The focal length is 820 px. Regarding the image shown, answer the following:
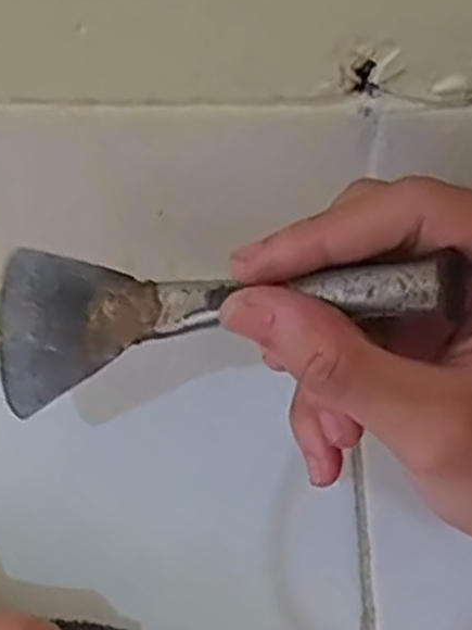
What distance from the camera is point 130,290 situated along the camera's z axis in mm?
237

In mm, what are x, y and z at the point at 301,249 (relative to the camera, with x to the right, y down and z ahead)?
(16, -16, 206)

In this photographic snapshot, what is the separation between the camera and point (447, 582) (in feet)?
0.90

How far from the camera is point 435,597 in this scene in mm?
274

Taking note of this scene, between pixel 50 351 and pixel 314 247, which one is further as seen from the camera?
pixel 50 351

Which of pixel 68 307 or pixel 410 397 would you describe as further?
pixel 68 307

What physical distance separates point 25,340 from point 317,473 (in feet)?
0.33

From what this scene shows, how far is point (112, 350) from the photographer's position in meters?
0.24

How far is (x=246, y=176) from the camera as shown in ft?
0.94

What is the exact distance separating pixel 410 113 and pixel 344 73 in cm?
2.6

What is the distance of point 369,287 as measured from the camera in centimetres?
20.2

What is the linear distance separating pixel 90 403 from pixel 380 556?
0.12 m

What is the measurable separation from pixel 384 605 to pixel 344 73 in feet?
0.57

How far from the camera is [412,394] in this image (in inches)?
7.88

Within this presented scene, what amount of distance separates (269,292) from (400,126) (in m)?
0.08

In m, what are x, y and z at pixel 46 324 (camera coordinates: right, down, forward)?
(-0.058, 0.003, 0.252)

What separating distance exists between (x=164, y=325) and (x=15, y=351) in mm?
58

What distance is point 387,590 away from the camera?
276 mm

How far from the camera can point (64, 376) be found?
0.24 m

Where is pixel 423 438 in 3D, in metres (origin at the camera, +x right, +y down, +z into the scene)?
(0.047, 0.031, 0.202)
